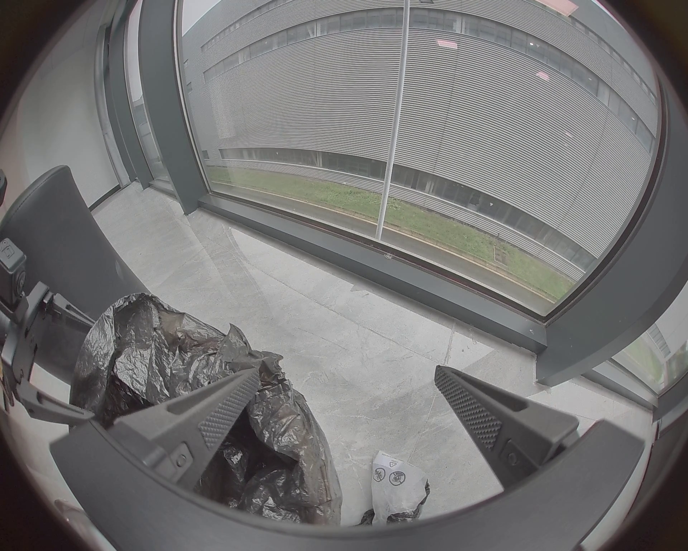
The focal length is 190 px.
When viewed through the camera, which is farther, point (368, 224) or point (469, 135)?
point (368, 224)

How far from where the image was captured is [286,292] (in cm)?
42.5

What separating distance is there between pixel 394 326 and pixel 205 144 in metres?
0.916

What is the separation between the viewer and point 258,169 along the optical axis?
1.651 ft

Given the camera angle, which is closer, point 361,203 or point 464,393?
point 464,393

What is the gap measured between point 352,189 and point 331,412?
46.4cm

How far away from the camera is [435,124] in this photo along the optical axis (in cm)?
24.1

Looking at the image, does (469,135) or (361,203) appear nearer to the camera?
(469,135)

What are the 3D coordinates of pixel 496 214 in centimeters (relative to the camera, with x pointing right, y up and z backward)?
(29.7, 12.0, -28.4)

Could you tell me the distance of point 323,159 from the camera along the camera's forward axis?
392 millimetres

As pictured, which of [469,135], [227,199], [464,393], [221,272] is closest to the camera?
[464,393]

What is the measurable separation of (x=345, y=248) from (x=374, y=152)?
22.9 centimetres

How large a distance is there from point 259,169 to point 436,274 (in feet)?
1.952

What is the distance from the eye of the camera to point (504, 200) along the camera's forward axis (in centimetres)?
26.0

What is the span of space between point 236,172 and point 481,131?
2.357 ft

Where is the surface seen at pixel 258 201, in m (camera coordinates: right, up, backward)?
(-0.304, 0.268, -0.594)

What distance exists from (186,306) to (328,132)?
549 mm

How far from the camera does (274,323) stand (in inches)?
14.83

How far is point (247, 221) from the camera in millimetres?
562

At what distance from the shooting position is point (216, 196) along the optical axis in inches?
26.42

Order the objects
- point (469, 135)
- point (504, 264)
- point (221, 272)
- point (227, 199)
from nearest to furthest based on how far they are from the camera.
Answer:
point (469, 135) < point (504, 264) < point (221, 272) < point (227, 199)

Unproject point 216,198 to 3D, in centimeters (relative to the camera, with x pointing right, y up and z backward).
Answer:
(-54.9, 33.7, -66.0)

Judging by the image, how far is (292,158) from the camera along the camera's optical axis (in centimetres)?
42.5
